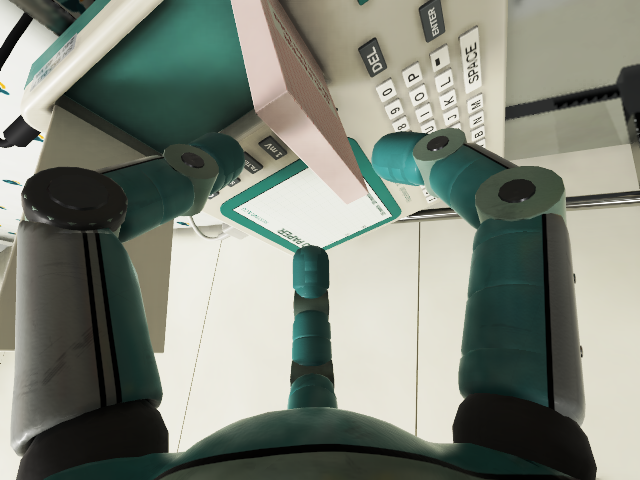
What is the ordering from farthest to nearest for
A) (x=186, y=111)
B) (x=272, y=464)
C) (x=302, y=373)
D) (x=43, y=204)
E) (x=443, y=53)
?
(x=186, y=111)
(x=443, y=53)
(x=302, y=373)
(x=43, y=204)
(x=272, y=464)

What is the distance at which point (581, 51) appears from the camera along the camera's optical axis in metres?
0.296

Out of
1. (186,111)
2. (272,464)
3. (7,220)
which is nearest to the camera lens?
(272,464)

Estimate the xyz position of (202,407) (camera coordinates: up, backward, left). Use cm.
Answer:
(-39.6, -75.4, 27.8)

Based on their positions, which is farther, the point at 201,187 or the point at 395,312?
the point at 395,312

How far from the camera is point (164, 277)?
25.8 centimetres

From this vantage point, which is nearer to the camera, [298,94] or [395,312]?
[298,94]

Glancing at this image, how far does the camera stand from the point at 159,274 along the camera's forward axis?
0.254 meters

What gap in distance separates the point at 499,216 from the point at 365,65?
0.705 feet

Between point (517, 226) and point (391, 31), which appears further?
point (391, 31)

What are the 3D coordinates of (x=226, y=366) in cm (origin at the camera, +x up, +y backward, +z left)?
(-30.1, -75.8, 22.3)

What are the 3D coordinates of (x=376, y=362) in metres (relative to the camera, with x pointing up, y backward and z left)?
(-0.231, -0.600, -0.106)

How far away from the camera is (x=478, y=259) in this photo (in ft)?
0.224

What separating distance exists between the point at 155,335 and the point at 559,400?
0.822 feet

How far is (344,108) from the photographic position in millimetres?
277

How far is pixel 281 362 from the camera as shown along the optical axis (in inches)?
27.28

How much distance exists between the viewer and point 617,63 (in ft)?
0.995

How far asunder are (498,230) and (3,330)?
8.93 inches

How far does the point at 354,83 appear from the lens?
10.13 inches

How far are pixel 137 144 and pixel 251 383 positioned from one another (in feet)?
1.941

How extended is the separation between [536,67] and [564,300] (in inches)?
14.29

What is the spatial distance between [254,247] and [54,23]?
0.632 metres

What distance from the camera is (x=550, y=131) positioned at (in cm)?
40.2
